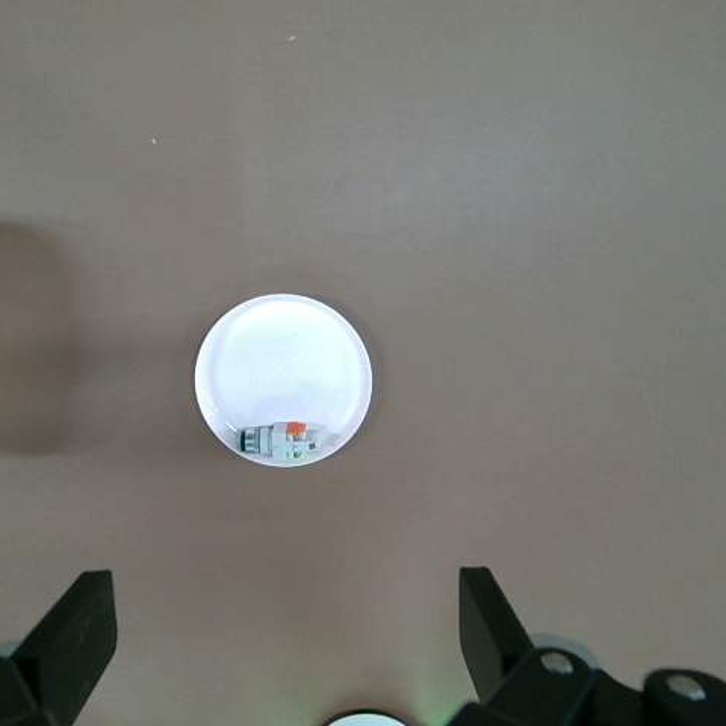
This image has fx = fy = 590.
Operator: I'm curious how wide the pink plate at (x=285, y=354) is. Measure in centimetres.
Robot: 18.6 centimetres
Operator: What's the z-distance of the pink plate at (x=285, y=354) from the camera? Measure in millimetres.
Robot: 613 millimetres
